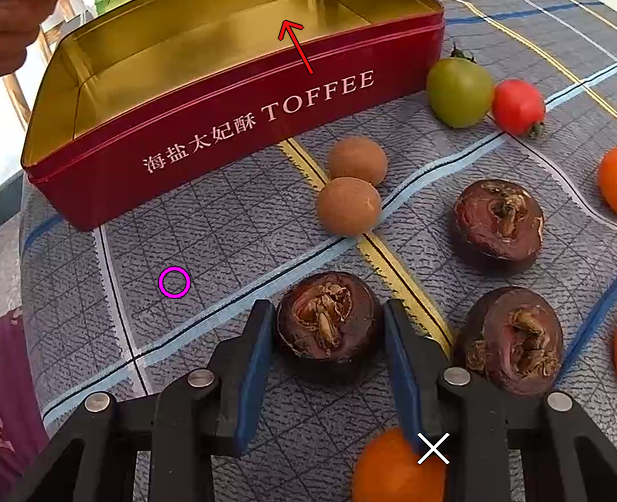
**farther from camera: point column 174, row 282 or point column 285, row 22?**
Point column 285, row 22

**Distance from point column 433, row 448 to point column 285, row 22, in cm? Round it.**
29 centimetres

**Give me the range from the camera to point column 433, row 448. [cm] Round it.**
7 centimetres

